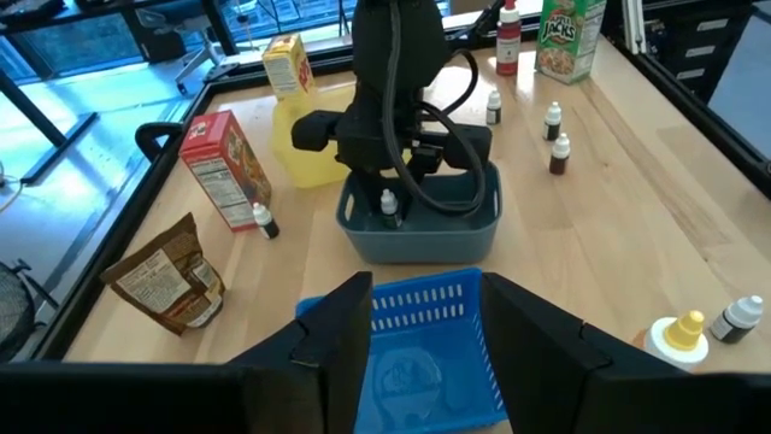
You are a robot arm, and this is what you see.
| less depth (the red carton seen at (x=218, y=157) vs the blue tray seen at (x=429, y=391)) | blue tray |
